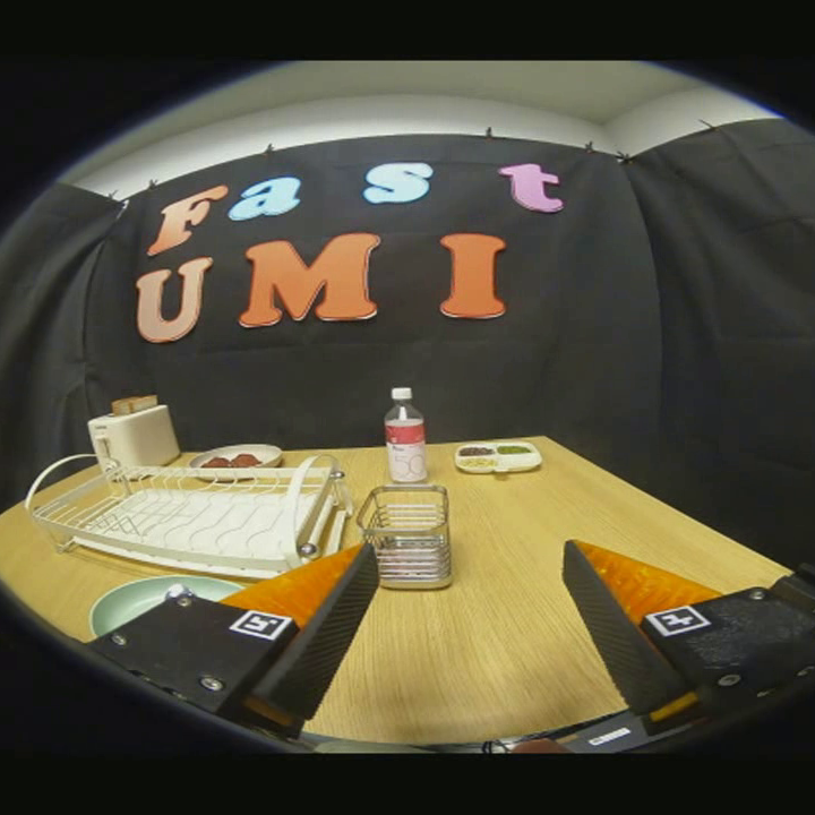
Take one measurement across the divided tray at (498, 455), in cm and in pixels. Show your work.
Real size ~ 15.8 cm
Opposite edges: (454, 457), (541, 457)
Size in pixels = 541 - 454 = 87 px
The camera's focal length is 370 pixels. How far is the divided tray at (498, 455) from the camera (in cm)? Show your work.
Distance from the camera = focal length * real size / size in pixels = 370 * 15.8 / 87 = 67.2 cm
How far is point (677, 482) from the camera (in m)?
0.846
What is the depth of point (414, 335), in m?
0.828
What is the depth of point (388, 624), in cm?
24.3
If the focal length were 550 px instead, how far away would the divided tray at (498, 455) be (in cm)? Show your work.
Distance from the camera = focal length * real size / size in pixels = 550 * 15.8 / 87 = 99.9 cm
